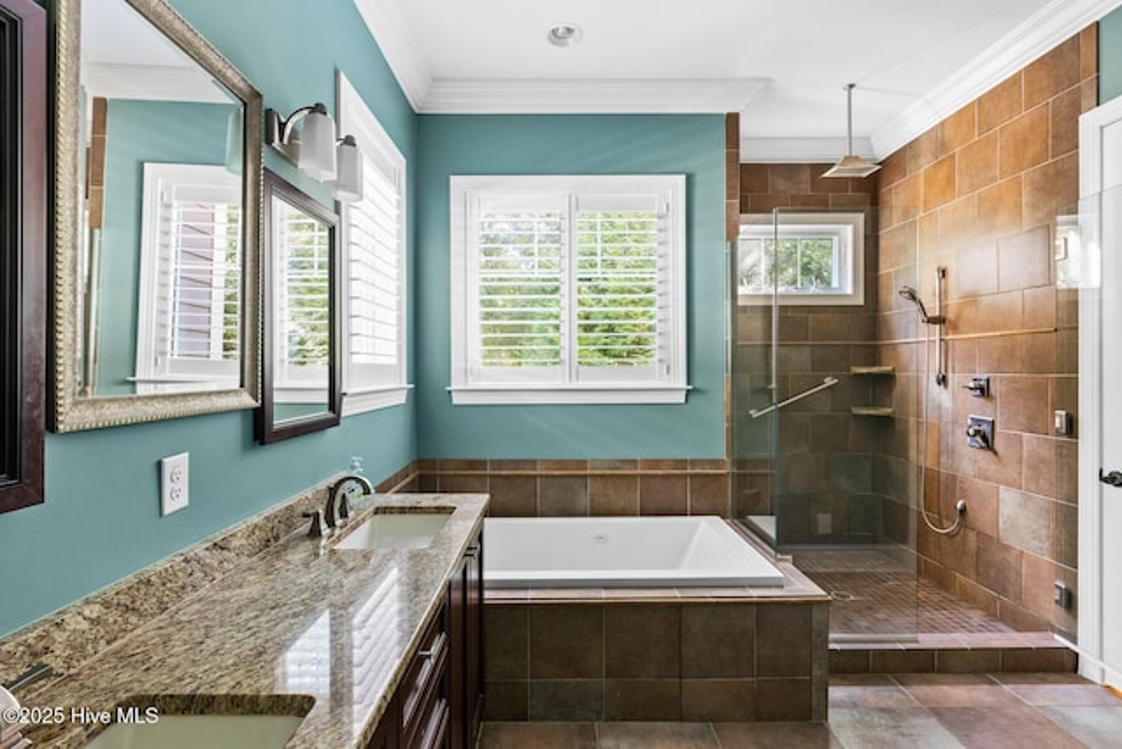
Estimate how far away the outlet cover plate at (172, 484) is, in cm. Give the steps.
Endpoints: (174, 454), (175, 512)
Physical size ≈ 11.4 cm
Size in the image = √((175 - 174)² + (512 - 454)²) = 58 px
Focal length ≈ 680 px
Depth = focal length · physical size / size in the image = 680 · 11.4 / 58 = 133.7 cm
